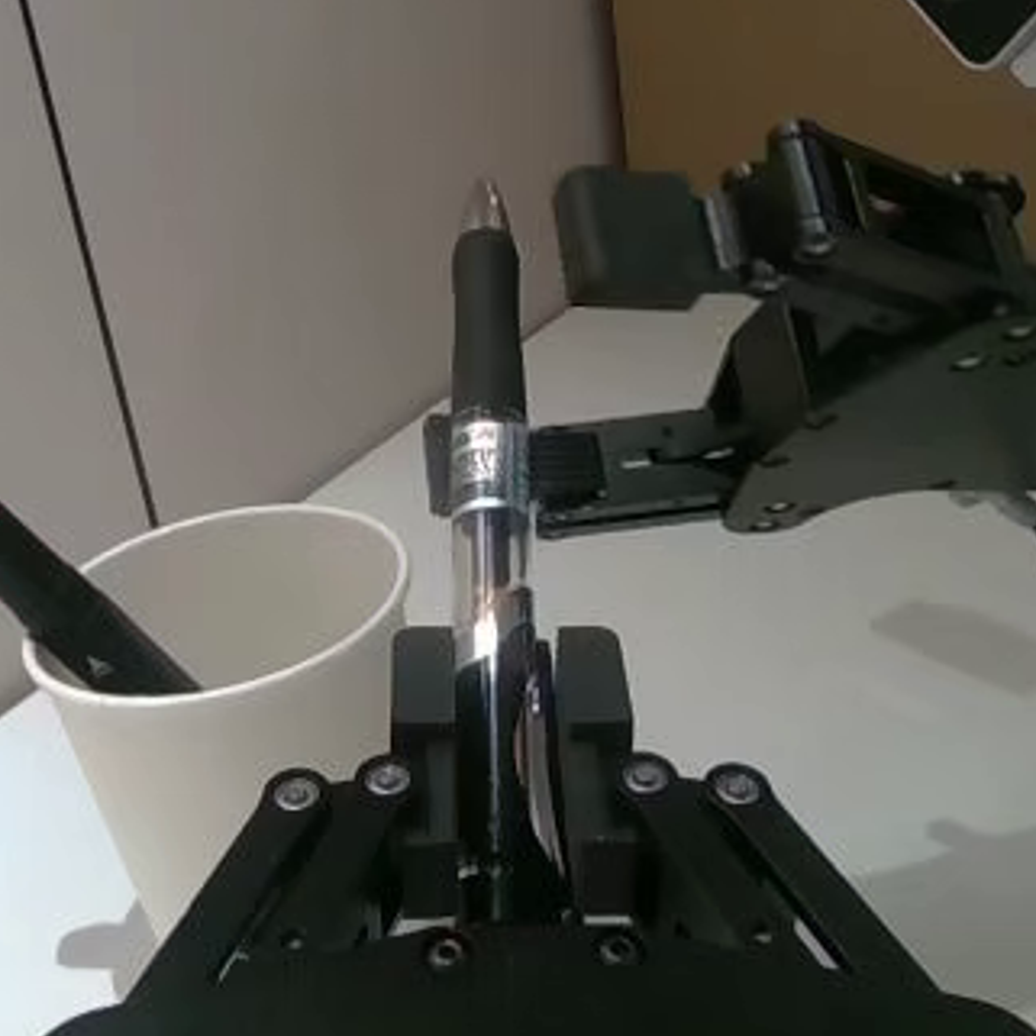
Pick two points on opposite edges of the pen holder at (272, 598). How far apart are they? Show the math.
True size ≈ 7.6 cm
Opposite edges: (82, 768), (402, 614)
Size in pixels = sqrt((402 - 82)^2 + (768 - 614)^2) = 355 px
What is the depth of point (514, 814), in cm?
16.4
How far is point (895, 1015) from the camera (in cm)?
11.8
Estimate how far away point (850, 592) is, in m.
0.471
